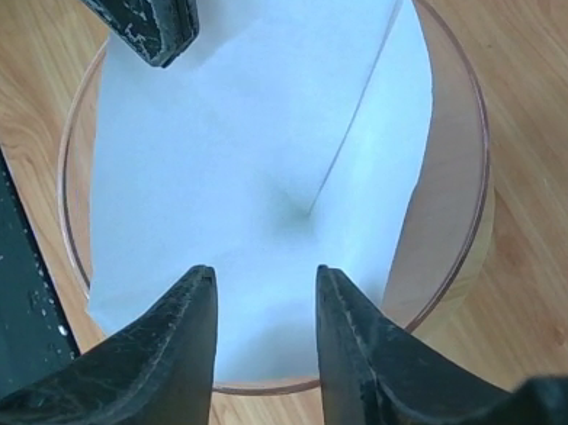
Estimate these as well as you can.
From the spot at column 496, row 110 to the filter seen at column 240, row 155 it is 0.221 m.
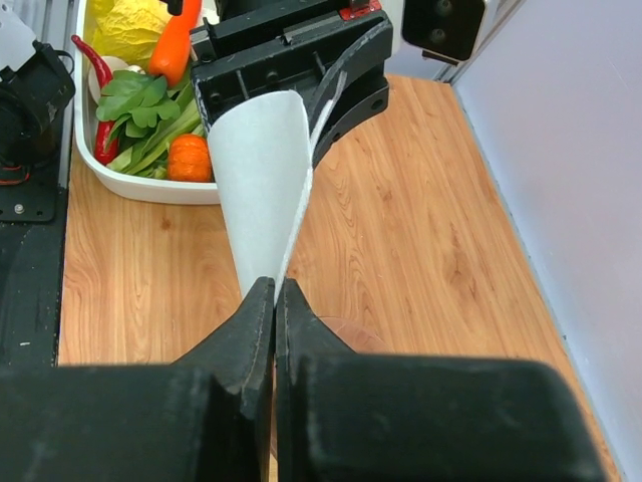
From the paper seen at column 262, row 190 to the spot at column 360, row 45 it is 0.087 m.
